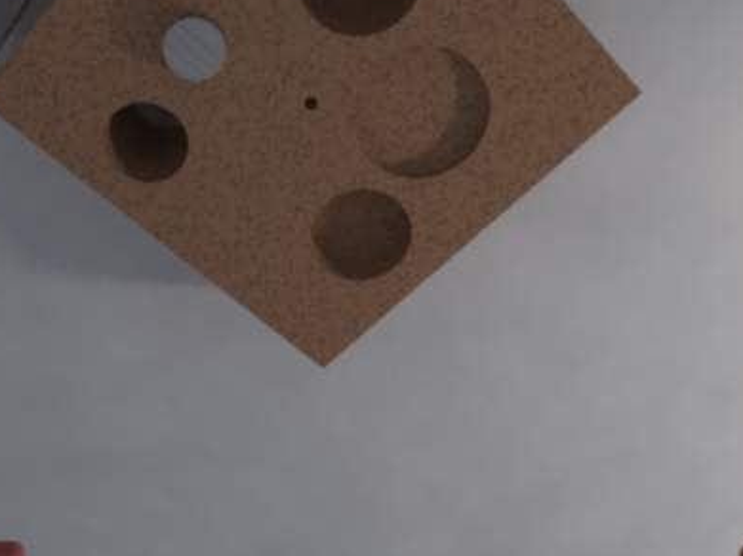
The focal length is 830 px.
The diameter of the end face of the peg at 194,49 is 2.2cm.
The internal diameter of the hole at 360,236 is 4.2cm.
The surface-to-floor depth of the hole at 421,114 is 0.7cm.
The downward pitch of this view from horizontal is 60°.
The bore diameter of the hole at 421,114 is 5.3cm.
